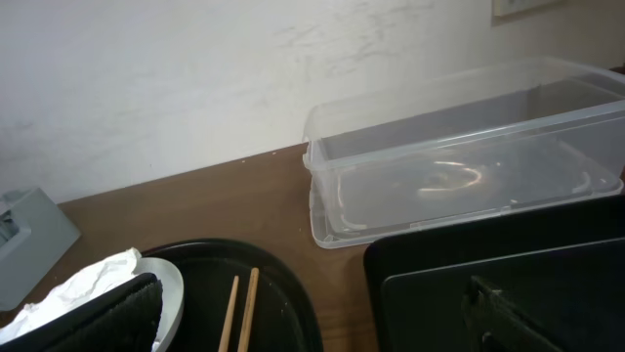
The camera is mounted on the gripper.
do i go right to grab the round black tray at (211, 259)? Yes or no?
no
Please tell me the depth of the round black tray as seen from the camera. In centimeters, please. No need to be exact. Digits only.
38
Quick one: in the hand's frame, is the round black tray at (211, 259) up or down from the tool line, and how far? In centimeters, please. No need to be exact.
down 18
